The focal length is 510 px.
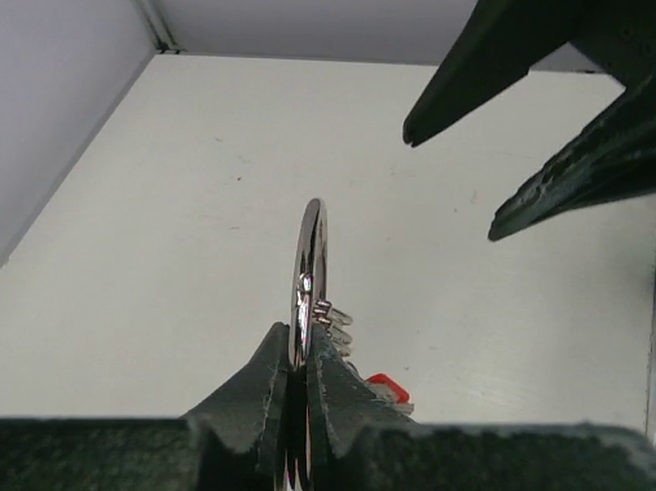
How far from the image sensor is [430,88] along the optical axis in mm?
180

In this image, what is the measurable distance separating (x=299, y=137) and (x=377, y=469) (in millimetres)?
628

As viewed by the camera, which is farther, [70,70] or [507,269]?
[70,70]

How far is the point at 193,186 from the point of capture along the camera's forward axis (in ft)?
2.059

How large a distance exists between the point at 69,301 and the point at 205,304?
171 millimetres

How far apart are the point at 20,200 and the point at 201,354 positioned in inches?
14.61

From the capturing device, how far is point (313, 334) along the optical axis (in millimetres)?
130

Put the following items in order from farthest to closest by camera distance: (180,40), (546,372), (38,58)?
(180,40), (38,58), (546,372)

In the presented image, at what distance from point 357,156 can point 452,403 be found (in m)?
0.305

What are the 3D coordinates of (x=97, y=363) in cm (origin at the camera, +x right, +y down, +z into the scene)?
(-24.0, 12.3, 50.9)

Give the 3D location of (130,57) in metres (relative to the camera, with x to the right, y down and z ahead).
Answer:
(-0.317, -0.301, 0.807)

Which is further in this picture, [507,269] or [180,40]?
[180,40]

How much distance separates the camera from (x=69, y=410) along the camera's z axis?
48.5cm

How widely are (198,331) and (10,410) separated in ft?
0.698

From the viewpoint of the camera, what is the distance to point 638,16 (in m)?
0.177

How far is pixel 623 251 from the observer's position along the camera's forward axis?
47.7cm

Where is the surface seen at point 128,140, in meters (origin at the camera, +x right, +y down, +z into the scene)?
(-0.280, -0.148, 0.705)

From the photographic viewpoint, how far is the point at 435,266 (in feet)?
1.650

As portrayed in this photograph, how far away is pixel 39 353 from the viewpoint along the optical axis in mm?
529

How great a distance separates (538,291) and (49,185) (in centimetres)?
63.0

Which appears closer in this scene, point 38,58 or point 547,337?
point 547,337

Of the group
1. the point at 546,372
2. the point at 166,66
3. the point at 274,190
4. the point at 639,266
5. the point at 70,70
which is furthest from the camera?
the point at 166,66

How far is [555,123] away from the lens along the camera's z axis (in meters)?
0.578
